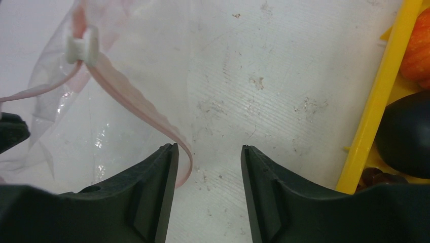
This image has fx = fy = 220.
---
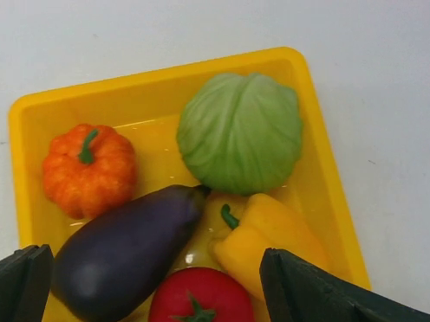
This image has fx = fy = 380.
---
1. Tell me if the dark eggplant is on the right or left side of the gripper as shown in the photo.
Left.
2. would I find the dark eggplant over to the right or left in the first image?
Right.
